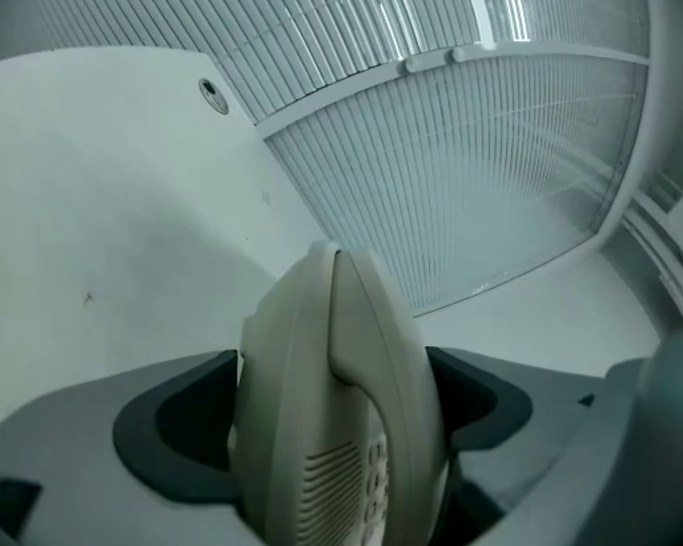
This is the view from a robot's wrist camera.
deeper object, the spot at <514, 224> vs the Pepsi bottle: can't see any Pepsi bottle
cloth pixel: not in view
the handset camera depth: 6.0 cm
